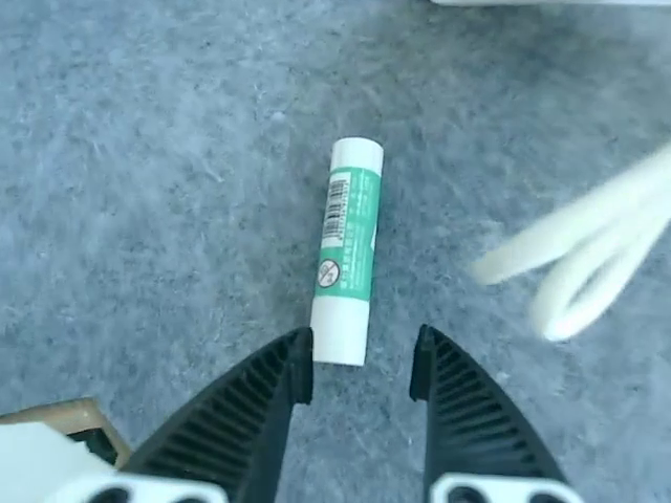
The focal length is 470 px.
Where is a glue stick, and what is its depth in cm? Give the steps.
Position in the image: (351, 246)
Edges: (335, 364), (356, 137)
Apparent span = sqrt((356 - 335)^2 + (364 - 137)^2) = 228 px
True span ≈ 8.2 cm
Distance = focal length * true span / apparent span = 470 * 8.2 / 228 = 16.9 cm
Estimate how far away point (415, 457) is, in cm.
15.5
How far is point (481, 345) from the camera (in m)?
0.160
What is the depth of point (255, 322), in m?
0.177
